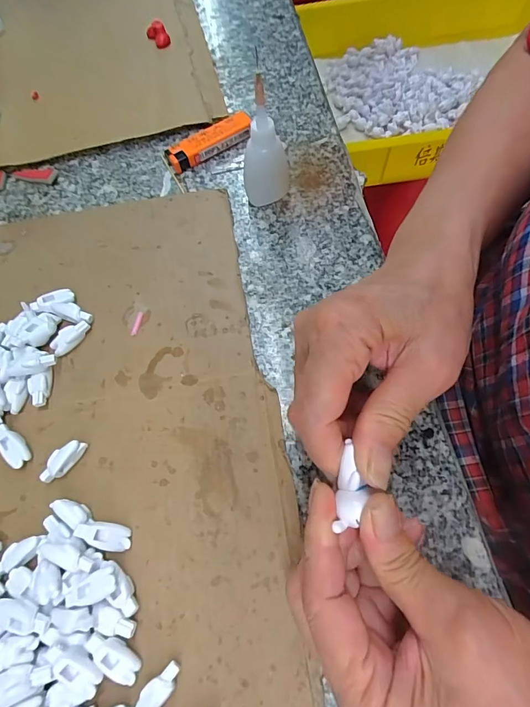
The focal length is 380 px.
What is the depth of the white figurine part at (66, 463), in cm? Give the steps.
Edge pixels: (80, 441), (42, 482)
Real span ~ 3.3 cm
Span in the image = sqrt((80 - 42)**2 + (482 - 441)**2) = 56 px
Depth = focal length * real span / span in the image = 380 * 3.3 / 56 = 22.4 cm
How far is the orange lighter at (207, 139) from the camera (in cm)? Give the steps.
Edge pixels: (168, 164), (250, 120)
Real span ~ 8.0 cm
Span in the image = sqrt((250 - 168)**2 + (164 - 120)**2) = 93 px
Depth = focal length * real span / span in the image = 380 * 8.0 / 93 = 32.7 cm
